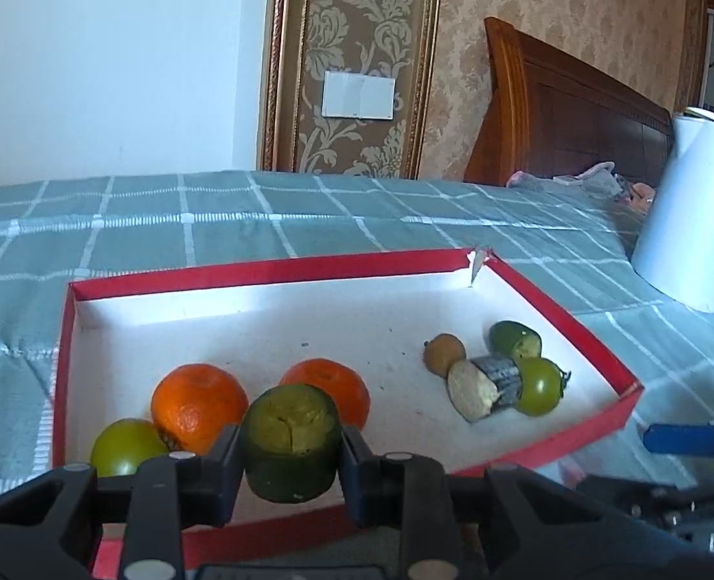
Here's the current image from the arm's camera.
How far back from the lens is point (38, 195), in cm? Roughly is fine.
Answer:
47 cm.
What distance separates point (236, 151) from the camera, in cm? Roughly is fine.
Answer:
87 cm.
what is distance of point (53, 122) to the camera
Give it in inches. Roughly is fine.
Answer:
26 in.
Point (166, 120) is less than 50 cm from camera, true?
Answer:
No.
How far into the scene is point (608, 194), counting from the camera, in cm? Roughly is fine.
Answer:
135 cm.
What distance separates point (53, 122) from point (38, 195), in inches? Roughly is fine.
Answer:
11 in.
